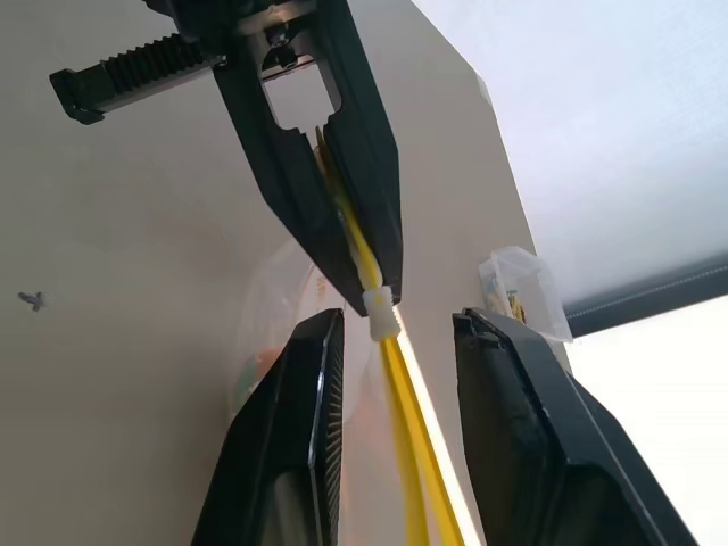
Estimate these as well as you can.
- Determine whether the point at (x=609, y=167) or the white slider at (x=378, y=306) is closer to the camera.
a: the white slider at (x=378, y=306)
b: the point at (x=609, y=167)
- a
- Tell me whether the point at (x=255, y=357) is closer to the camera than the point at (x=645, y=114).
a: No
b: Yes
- b
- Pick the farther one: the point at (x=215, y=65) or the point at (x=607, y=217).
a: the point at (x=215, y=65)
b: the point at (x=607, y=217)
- b
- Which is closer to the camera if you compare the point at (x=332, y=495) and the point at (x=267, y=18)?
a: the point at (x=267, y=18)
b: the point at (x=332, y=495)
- b
